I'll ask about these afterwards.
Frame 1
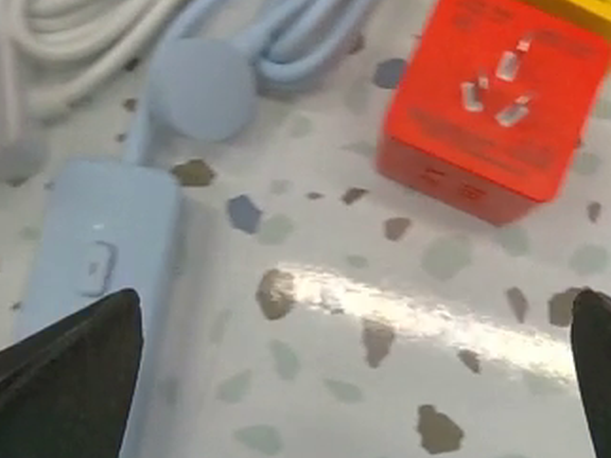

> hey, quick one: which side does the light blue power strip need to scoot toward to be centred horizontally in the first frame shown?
right
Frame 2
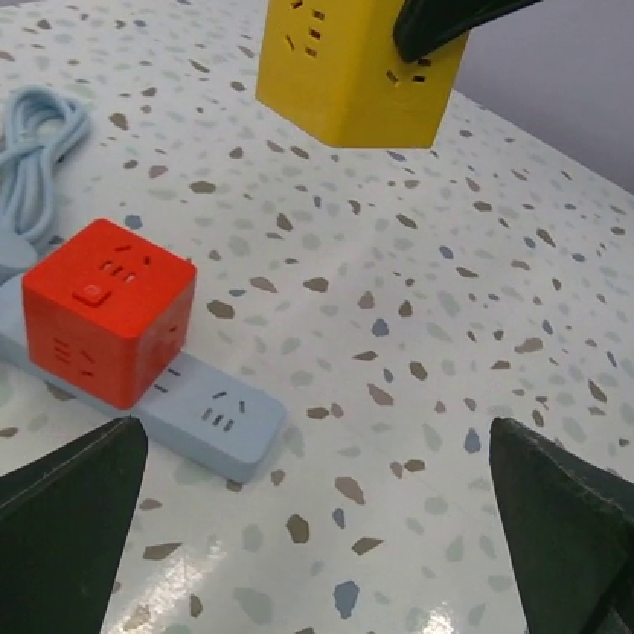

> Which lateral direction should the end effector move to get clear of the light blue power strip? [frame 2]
right
